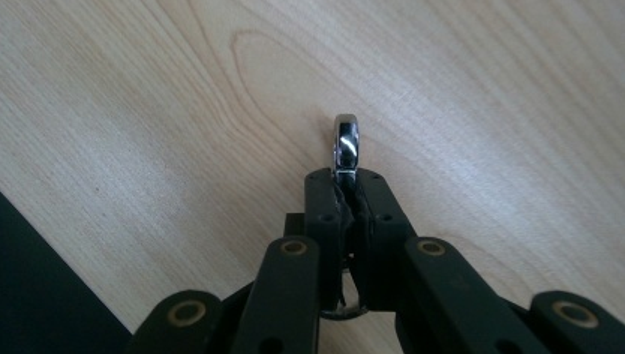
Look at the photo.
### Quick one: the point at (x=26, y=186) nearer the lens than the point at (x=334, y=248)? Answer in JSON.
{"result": false}

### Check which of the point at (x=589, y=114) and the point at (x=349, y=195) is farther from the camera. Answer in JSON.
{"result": "point at (x=589, y=114)"}

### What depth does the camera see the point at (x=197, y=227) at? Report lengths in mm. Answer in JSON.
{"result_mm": 115}

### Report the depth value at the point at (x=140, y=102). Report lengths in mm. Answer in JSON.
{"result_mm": 114}

